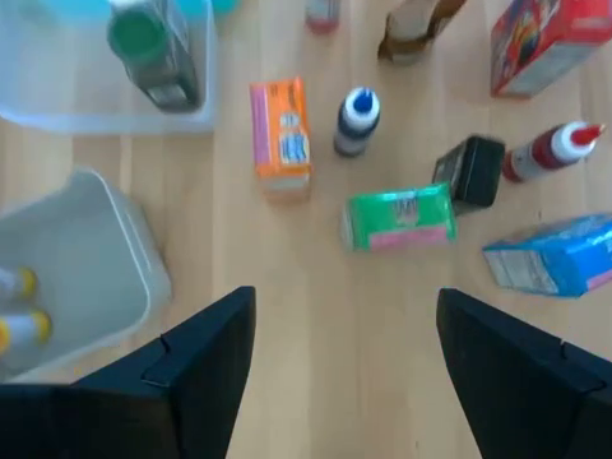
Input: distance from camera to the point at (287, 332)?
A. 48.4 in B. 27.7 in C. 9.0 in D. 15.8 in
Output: D
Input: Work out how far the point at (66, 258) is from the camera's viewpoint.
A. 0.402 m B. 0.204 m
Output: A
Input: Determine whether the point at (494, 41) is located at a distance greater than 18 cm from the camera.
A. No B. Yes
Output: B
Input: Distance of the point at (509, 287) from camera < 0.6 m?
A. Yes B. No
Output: A
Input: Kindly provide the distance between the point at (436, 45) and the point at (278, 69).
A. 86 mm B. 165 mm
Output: B
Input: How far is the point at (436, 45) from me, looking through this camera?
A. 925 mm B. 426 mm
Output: B
